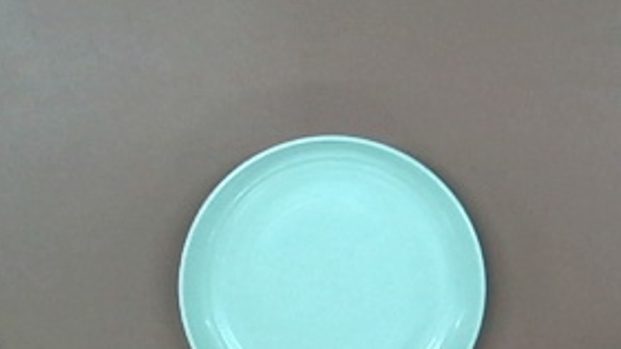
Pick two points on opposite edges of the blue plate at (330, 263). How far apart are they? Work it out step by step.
Real span ~ 19.9 cm
Edge pixels: (180, 288), (485, 288)
Apparent span = 485 - 180 = 305 px
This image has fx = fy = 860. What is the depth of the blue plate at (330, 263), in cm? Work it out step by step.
Distance from the camera = focal length * real span / apparent span = 860 * 19.9 / 305 = 56.1 cm
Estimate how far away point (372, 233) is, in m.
0.573
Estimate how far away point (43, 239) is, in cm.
57.4
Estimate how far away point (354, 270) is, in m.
0.574
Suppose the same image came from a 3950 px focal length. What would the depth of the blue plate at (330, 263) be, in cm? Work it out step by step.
Distance from the camera = focal length * real span / apparent span = 3950 * 19.9 / 305 = 257.7 cm
